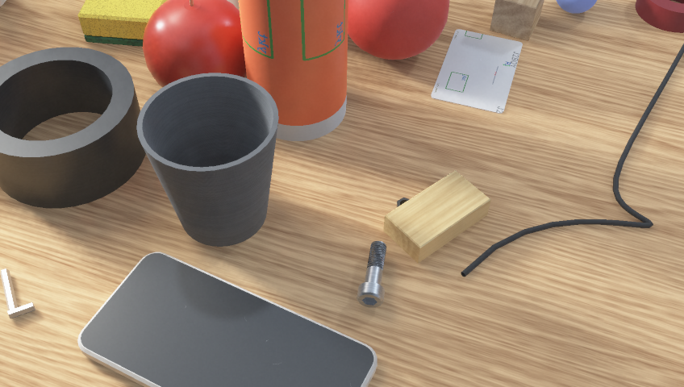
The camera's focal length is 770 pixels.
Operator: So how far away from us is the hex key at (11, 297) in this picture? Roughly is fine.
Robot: 17 in
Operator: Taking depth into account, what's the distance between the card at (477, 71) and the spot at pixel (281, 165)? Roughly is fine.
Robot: 7 in
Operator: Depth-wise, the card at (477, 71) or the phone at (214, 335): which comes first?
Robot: the phone
